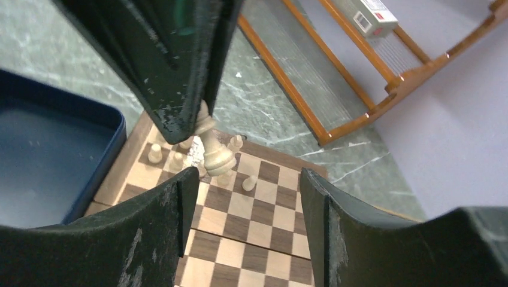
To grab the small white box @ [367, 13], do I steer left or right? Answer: Right.
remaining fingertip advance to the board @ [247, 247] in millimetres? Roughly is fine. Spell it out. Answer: Twenty-two millimetres.
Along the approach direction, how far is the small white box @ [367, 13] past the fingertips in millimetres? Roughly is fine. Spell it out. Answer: Three hundred seventeen millimetres.
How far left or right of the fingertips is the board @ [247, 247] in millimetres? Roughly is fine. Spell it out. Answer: Eight millimetres left.
